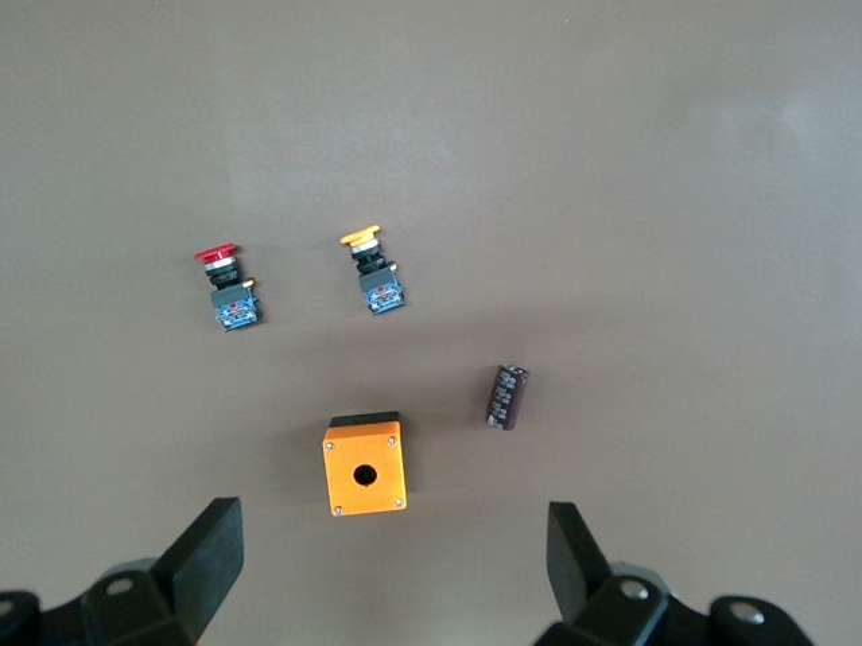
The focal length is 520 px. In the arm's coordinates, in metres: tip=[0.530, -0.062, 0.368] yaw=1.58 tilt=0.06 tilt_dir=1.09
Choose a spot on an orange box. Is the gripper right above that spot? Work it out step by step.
Orange box: at (365, 469)
Where the gripper would land: (399, 331)
Gap right in the image ~ -0.035 m
Gap up in the image ~ -0.128 m
Image right, in the arm's axes = (cos(yaw), sin(yaw)) = (cos(1.58), sin(1.58)) = (-0.009, 1.000)
Image up, in the arm's axes = (-sin(yaw), cos(yaw)) = (-1.000, -0.009)
Move = gap right * image right + gap up * image up = -0.035 * (-0.009, 1.000) + (-0.128) * (-1.000, -0.009) = (0.128, -0.034) m
New position = tip + move = (0.530, -0.062) + (0.128, -0.034) = (0.658, -0.096) m
Length of the move = sqrt(0.128**2 + (-0.034)**2) = 0.132 m
Lined up (within 0.02 m)? 0.132 >= 0.02, so no
